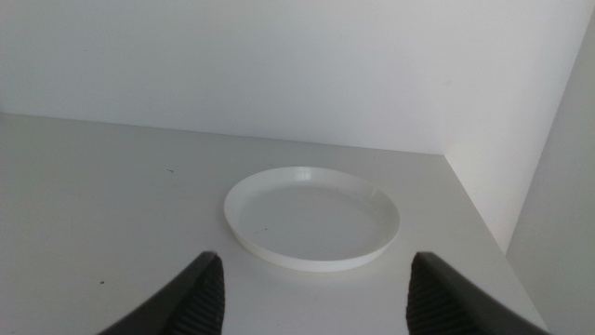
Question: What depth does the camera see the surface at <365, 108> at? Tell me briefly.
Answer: Around 62.8cm.

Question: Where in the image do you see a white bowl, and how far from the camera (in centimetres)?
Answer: <311, 216>, 46.2cm

